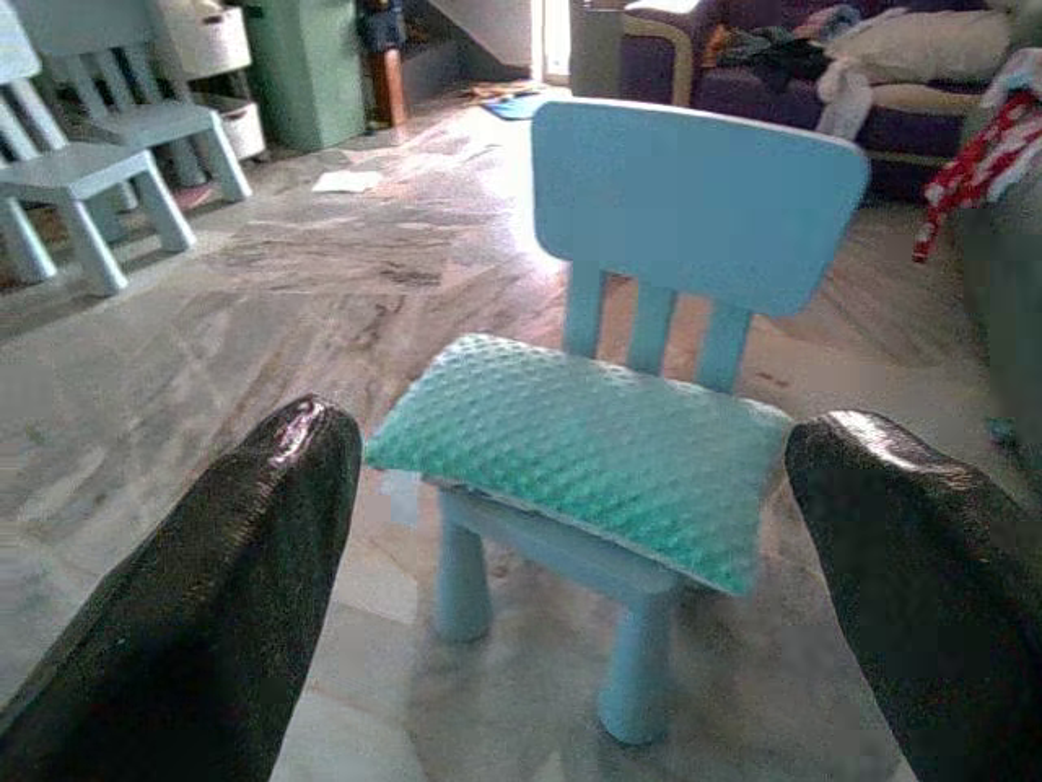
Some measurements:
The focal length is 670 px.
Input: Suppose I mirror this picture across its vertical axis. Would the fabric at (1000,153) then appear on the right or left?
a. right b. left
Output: b. left
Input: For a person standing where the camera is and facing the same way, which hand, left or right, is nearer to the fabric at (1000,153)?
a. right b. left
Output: a. right
